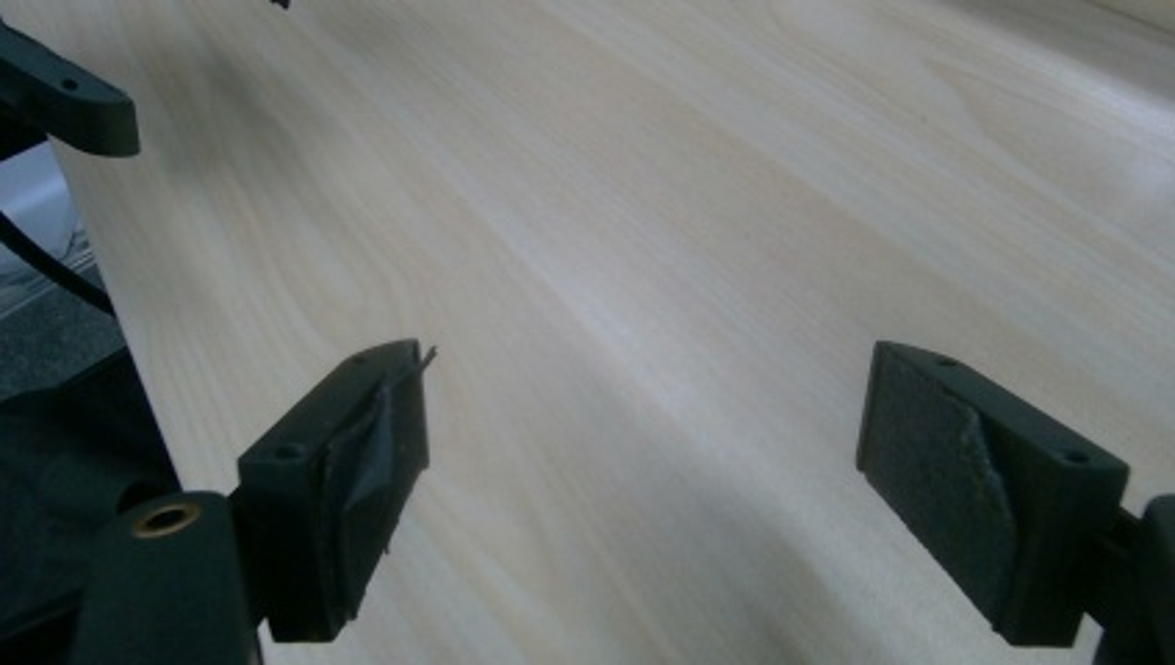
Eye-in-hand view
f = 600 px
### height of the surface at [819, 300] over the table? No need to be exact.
0 centimetres

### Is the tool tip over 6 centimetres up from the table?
nope

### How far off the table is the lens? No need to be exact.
14 centimetres

